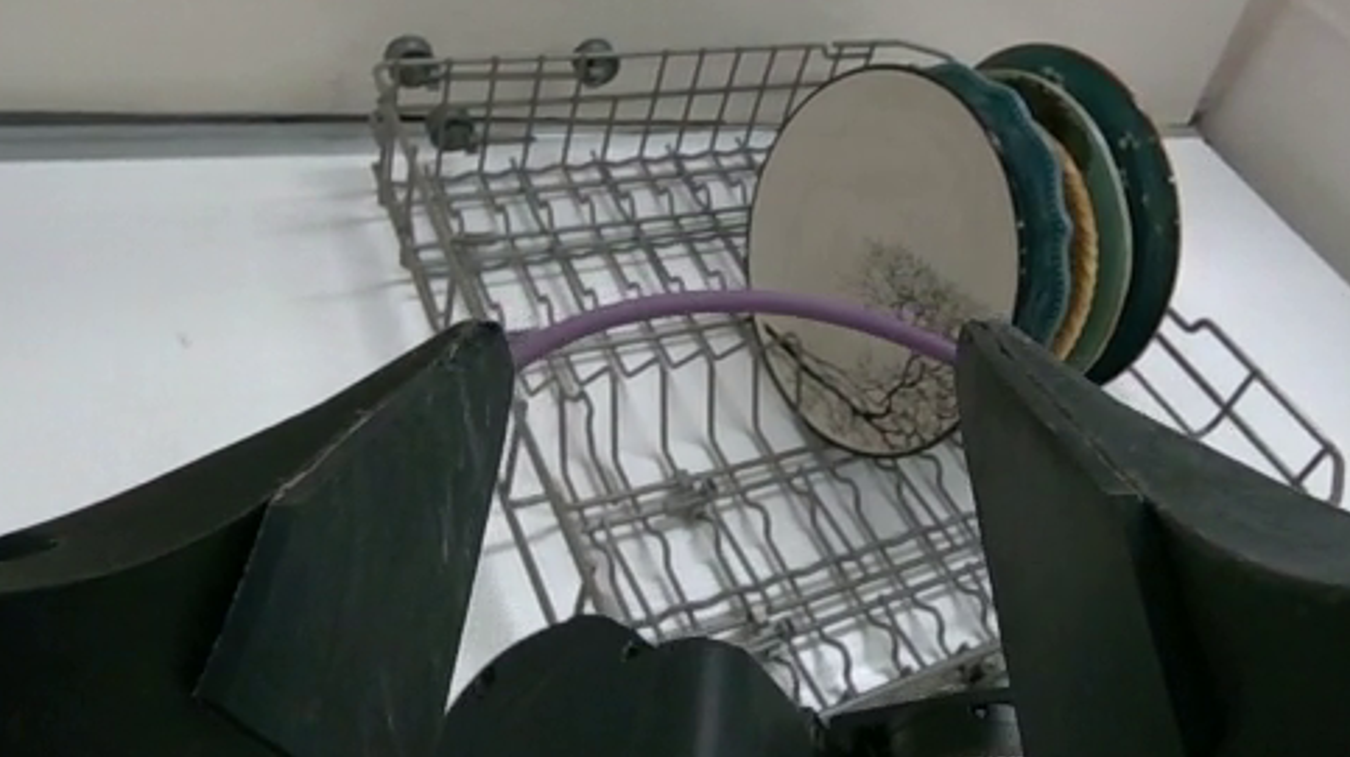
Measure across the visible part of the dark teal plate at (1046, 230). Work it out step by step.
Physical size: about 13.8 cm
Opposite edges: (973, 70), (1063, 316)
Size in pixels = sqrt((1063 - 973)^2 + (316 - 70)^2) = 262 px
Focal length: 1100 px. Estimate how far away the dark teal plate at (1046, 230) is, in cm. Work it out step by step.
Depth = focal length * physical size / size in pixels = 1100 * 13.8 / 262 = 57.9 cm
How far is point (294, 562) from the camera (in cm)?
8.3
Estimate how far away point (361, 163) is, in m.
0.701
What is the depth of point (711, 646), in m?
0.229
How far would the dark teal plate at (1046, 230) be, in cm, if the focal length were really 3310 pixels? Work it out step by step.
Depth = focal length * physical size / size in pixels = 3310 * 13.8 / 262 = 174.3 cm
